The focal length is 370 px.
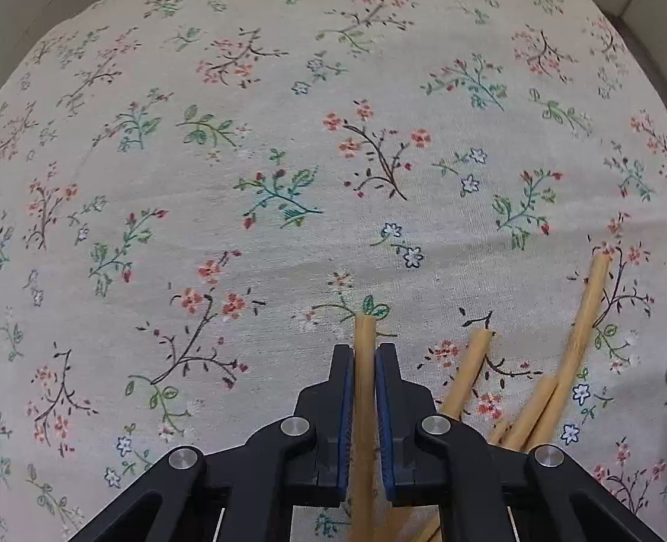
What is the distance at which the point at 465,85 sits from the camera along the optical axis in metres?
0.176

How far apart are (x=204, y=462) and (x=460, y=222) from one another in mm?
136

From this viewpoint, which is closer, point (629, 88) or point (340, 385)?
point (340, 385)

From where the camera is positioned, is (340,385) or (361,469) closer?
(340,385)

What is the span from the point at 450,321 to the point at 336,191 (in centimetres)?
7.5

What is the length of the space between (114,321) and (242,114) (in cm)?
12.2

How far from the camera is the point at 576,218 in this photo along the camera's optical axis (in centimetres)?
15.1

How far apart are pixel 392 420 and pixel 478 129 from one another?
15.1 cm

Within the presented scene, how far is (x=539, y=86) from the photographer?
17.5cm

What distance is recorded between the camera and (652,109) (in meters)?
0.168

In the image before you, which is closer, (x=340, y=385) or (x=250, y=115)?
(x=340, y=385)

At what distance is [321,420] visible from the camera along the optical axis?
3.36 inches

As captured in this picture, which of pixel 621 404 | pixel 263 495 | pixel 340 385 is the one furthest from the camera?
pixel 621 404

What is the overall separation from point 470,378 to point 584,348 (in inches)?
2.29

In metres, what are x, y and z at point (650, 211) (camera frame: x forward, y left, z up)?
(0.148, -0.180, 0.033)

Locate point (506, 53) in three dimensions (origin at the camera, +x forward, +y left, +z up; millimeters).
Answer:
(183, -107, 139)

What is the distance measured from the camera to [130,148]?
0.175m

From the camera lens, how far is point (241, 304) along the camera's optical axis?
5.86 inches

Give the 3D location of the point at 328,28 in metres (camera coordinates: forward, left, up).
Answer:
(0.192, 0.006, 0.151)

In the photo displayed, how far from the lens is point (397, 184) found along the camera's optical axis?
0.161 meters

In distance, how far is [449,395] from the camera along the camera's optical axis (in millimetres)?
130

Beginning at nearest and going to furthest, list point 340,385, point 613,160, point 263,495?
point 263,495, point 340,385, point 613,160

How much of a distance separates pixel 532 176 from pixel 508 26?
12.8cm
